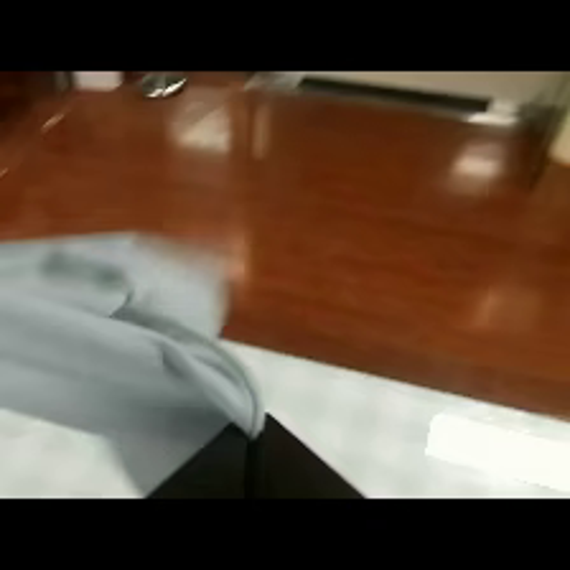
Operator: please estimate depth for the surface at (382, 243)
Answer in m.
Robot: 1.118
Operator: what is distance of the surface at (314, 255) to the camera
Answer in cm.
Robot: 109.4
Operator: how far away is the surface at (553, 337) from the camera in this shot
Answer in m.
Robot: 0.957
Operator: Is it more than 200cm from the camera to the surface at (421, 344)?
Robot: nope
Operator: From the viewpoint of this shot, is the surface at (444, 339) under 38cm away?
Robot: nope
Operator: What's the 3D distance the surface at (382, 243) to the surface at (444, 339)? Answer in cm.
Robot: 25.2
